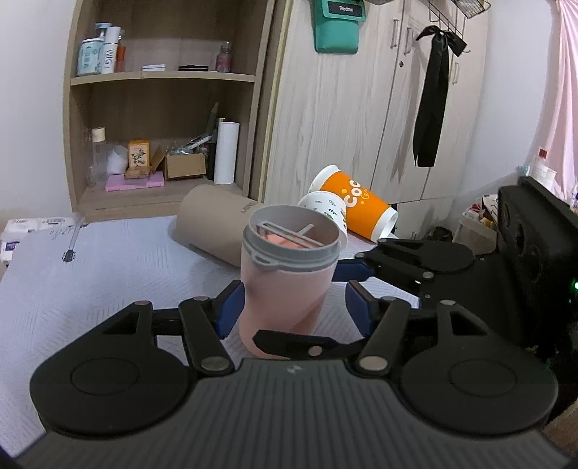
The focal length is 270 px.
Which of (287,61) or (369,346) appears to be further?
(287,61)

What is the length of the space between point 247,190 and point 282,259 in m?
0.625

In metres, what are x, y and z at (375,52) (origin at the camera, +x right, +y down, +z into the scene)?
(0.242, -0.495, 0.643)

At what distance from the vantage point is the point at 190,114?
2.693 ft

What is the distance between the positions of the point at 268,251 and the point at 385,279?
0.094 meters

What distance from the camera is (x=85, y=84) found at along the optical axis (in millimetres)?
490

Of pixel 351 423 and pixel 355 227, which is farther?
pixel 355 227

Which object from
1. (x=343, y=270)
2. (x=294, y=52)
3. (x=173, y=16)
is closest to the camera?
(x=343, y=270)

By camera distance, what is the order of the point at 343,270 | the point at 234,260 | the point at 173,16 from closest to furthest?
the point at 343,270, the point at 234,260, the point at 173,16

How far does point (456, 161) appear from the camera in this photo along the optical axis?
1144 mm

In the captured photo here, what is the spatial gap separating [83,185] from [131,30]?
0.509 metres

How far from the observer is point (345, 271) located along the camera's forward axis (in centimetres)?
20.4

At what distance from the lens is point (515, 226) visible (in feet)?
0.359

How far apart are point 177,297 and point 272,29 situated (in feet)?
2.093

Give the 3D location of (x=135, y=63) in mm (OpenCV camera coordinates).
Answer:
(-499, -506, 639)

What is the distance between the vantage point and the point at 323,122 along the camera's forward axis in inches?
26.93

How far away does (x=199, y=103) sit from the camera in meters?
0.814

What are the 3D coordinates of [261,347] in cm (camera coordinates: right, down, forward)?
(-1.9, 7.7, 15.3)

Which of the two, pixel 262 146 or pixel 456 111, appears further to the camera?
pixel 456 111

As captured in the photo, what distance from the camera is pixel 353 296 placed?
12.7 centimetres

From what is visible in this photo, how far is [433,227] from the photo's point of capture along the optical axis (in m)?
1.303

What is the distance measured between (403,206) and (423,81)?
515 millimetres

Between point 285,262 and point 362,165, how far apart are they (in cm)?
74.0
